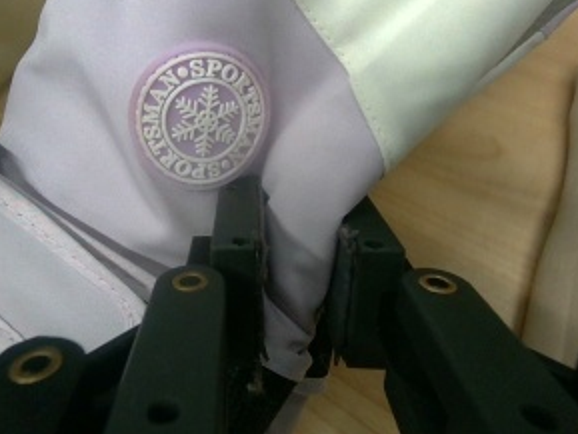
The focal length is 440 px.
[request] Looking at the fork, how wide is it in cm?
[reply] Can't see any fork
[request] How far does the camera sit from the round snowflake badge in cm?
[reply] 8.4
